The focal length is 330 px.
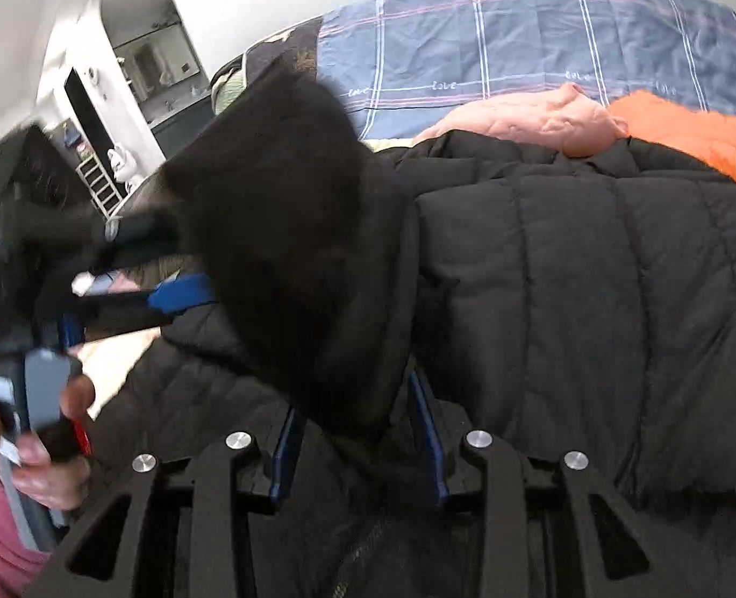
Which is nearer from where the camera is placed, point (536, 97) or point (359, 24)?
point (536, 97)

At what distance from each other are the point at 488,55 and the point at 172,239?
0.91m

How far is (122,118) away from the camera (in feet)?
6.71

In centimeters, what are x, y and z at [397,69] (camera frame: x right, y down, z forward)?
(8.6, -64.8, 77.3)

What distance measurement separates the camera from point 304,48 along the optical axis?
91.6 centimetres

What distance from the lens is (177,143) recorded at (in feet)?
8.19

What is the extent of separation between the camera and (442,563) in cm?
9.8

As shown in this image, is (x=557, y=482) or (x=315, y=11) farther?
(x=315, y=11)

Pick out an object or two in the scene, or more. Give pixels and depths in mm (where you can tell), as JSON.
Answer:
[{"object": "orange garment", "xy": [699, 143]}, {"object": "black hood", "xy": [285, 245]}, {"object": "blue plaid bedsheet", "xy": [527, 35], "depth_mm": 574}, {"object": "black puffer jacket", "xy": [608, 293]}, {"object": "pink garment", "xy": [533, 121], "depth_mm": 223}]

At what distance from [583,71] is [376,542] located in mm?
932

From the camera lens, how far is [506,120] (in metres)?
0.23

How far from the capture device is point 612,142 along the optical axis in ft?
0.66

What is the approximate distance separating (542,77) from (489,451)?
2.857 ft

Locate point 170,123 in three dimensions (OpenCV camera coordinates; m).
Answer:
(-1.851, -1.645, 2.390)

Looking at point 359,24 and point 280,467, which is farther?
point 359,24

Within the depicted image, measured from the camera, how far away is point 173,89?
2.71m

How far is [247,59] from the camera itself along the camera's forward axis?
1.05 m
